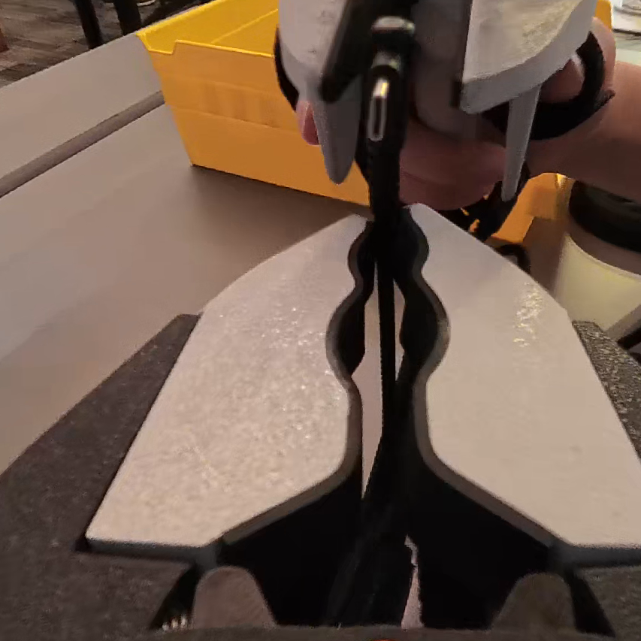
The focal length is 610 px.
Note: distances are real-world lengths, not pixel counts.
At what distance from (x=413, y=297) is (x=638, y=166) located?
0.25 meters

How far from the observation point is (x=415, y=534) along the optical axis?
3.11 inches

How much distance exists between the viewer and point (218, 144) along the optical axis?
442 mm

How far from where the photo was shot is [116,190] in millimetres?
457

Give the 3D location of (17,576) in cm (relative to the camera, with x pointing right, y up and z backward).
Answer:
(-2.9, -2.5, -6.7)

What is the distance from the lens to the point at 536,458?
73 mm

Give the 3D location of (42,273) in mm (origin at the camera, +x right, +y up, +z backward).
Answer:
(-164, 33, -390)

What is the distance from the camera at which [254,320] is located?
0.10 m

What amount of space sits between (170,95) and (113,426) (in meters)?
0.40

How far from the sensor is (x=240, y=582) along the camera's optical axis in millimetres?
64

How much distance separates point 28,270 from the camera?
39.3 cm

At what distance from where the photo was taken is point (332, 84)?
4.11 inches

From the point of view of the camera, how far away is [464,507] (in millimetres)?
69

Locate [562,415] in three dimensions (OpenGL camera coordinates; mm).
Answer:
(32, -12, -77)
